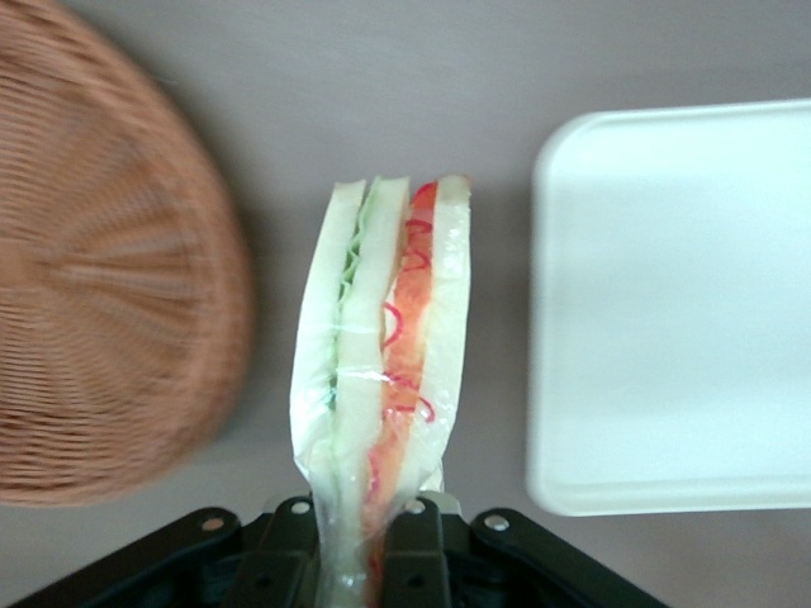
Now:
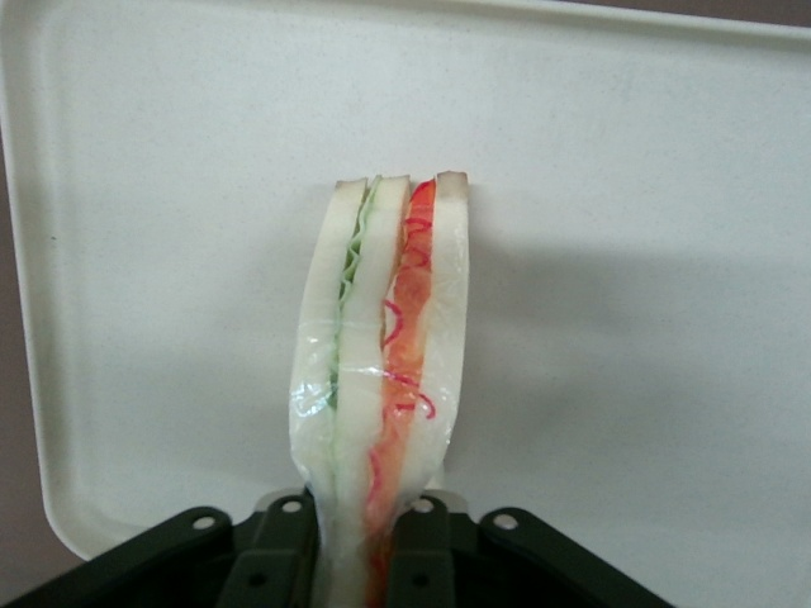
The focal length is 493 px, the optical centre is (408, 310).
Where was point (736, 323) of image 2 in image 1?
out of view
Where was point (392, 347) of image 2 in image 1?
moved
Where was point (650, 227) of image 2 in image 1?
out of view
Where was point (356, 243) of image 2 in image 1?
moved
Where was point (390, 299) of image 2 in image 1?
moved
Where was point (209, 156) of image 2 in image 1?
[667, 221]
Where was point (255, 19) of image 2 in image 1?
[709, 126]
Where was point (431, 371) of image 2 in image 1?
moved
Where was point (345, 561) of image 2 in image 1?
moved
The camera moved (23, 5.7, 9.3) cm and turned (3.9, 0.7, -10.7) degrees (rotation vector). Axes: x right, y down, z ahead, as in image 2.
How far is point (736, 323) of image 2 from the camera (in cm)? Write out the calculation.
Same point in image 1: out of view, so can't triangulate
Depth by eye ≈ 19.5 cm
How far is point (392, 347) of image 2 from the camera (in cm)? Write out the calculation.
Same point in image 1: it moved, so can't triangulate
Depth by eye ≈ 12.4 cm
